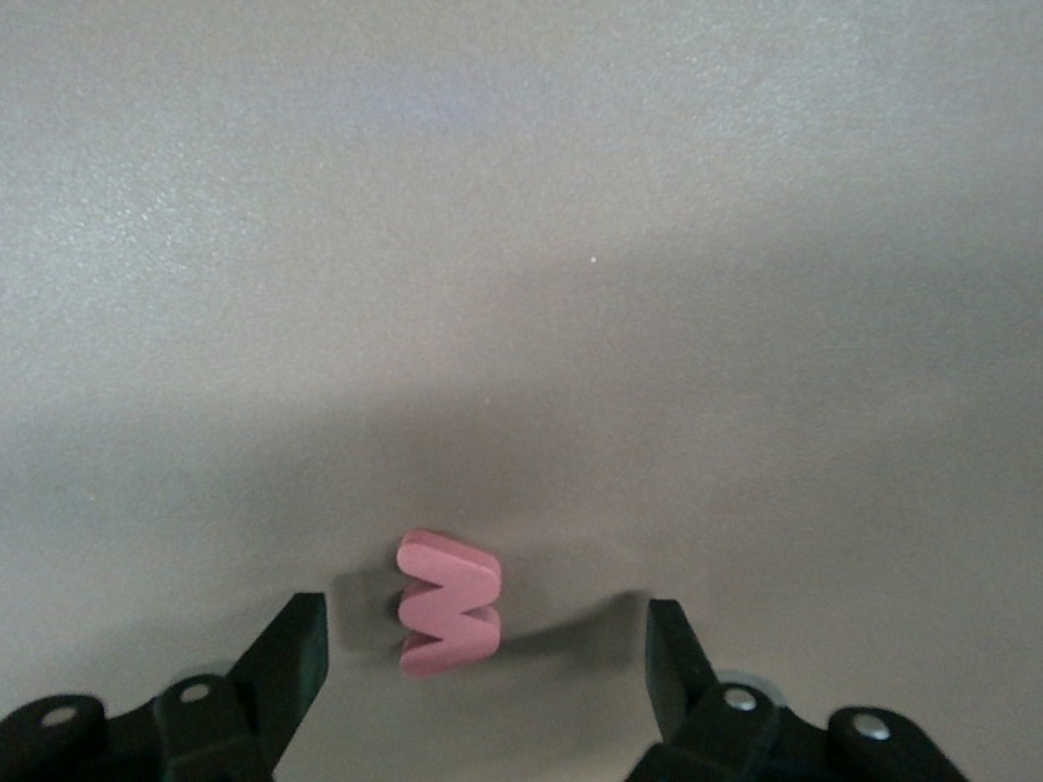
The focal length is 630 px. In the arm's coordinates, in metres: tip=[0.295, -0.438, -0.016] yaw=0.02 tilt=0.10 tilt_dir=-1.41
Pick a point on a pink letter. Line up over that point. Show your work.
Pink letter: at (447, 601)
Spot straight below the gripper: (486, 636)
Gap right in the image ≈ -0.008 m
Gap up in the image ≈ 0.018 m
Image right, in the arm's axes = (cos(yaw), sin(yaw)) = (cos(0.02), sin(0.02)) = (1.000, 0.020)
Image up, in the arm's axes = (-sin(yaw), cos(yaw)) = (-0.020, 1.000)
Move = gap right × image right + gap up × image up = -0.008 × (1.000, 0.020) + 0.018 × (-0.020, 1.000) = (-0.008, 0.018) m
Goal = tip + move = (0.295, -0.438) + (-0.008, 0.018) = (0.287, -0.420) m
Distance to move = √((-0.008)² + 0.018²) = 0.01970 m
Lined up before the move (within 0.02 m)? 0.01970 < 0.02, so yes
